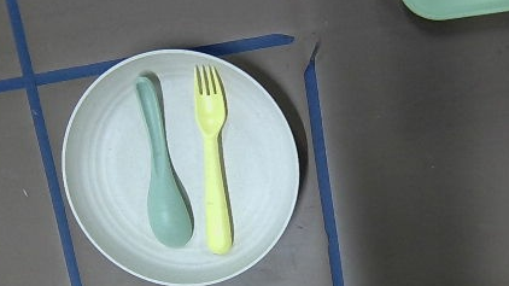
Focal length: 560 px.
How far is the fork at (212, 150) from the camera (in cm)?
51.5
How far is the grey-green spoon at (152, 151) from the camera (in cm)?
52.2
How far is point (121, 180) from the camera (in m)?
0.535
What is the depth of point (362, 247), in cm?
52.8
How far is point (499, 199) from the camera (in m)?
0.504
